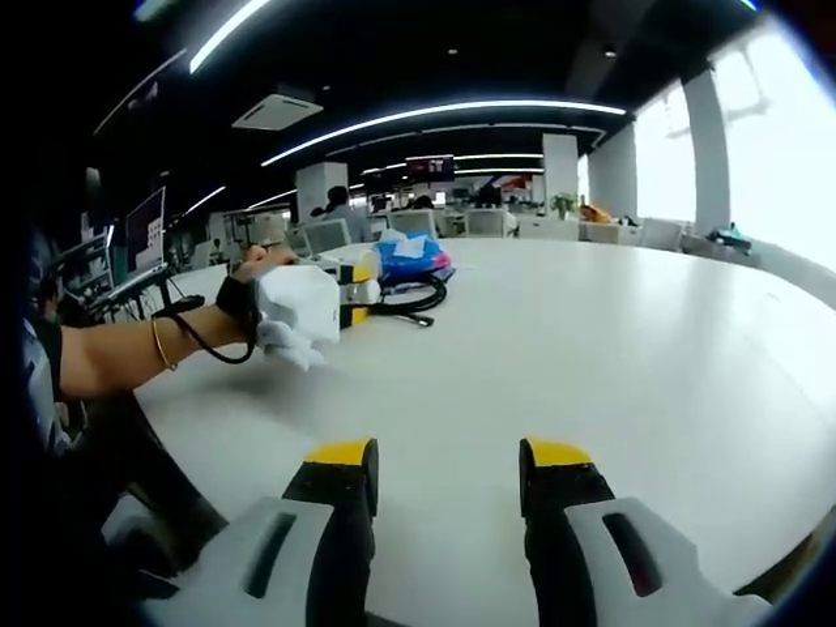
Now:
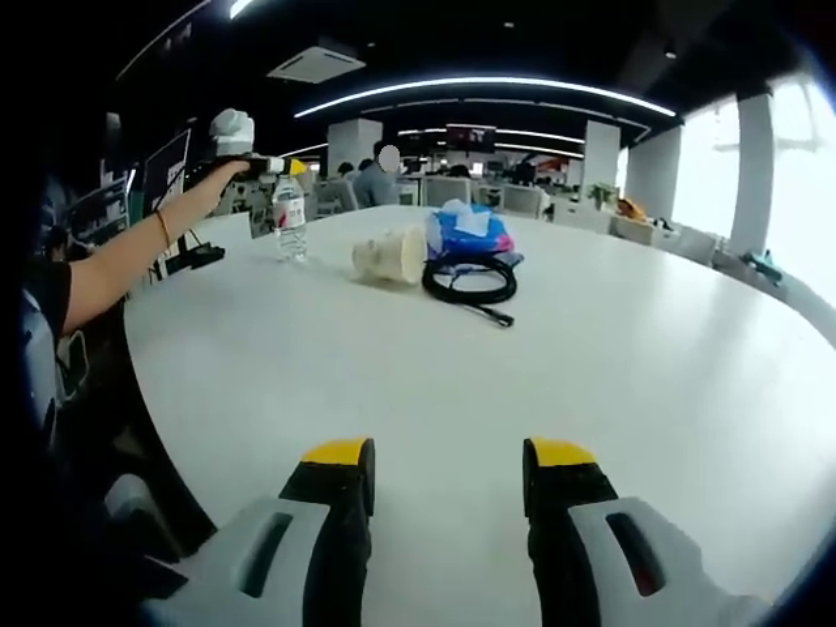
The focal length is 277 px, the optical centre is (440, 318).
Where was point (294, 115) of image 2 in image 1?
[261, 164]
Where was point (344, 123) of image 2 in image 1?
[310, 167]
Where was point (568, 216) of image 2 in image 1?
[533, 230]
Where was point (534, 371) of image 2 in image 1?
[444, 356]
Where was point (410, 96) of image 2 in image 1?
[370, 134]
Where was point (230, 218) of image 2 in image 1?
[207, 270]
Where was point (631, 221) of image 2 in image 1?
[597, 224]
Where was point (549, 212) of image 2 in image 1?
[515, 230]
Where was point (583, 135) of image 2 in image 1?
[540, 149]
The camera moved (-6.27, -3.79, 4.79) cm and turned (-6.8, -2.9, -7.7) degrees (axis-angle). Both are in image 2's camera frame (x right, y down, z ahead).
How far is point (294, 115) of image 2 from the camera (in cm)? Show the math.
In image 1: (261, 164)
Lens distortion: too large to triangulate
Depth ≈ 367.3 cm
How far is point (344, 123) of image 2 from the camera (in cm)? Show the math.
In image 1: (310, 167)
Lens distortion: too large to triangulate
Depth ≈ 433.0 cm
